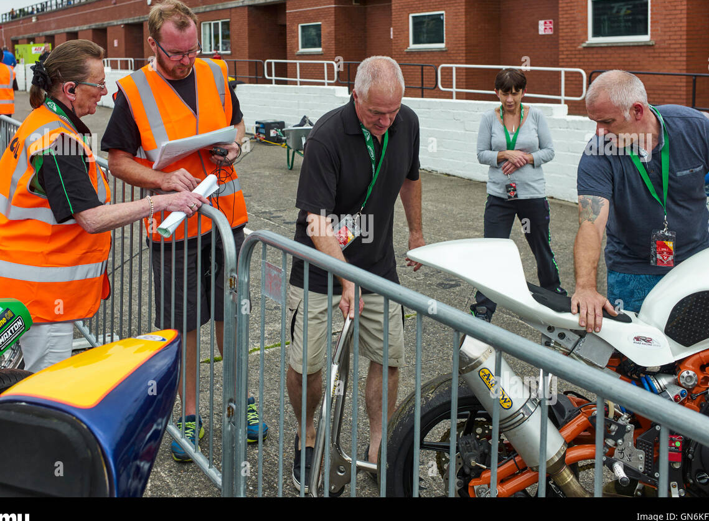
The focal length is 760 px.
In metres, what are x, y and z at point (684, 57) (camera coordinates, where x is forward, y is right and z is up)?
(14.41, 6.25, 3.84)

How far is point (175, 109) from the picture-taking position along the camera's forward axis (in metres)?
3.95

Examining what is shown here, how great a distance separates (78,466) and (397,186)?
2.31 meters

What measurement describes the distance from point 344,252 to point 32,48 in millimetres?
49061

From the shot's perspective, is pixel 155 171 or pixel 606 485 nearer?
pixel 606 485

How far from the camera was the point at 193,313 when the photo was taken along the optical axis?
392 centimetres

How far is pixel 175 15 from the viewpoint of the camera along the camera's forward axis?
3778mm

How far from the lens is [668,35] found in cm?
1460

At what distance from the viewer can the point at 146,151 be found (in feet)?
12.9

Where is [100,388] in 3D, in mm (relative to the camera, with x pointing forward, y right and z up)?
(1986, -672, -338)

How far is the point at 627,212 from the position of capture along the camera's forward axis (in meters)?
3.81

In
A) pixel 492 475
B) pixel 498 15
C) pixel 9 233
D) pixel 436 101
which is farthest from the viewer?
pixel 498 15

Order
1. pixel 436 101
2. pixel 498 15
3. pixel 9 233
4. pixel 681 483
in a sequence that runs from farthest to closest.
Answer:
pixel 498 15
pixel 436 101
pixel 9 233
pixel 681 483

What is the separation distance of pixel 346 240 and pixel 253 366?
178 cm

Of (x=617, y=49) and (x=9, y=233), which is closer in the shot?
(x=9, y=233)

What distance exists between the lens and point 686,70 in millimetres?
14548

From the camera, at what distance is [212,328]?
385cm

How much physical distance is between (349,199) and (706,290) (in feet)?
5.19

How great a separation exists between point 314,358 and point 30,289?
134cm

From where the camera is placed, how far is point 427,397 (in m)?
3.01

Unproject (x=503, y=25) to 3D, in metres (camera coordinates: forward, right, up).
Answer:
(19.49, 3.85, 6.04)

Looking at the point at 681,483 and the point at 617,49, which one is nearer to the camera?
the point at 681,483

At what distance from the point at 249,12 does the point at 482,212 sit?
21806mm
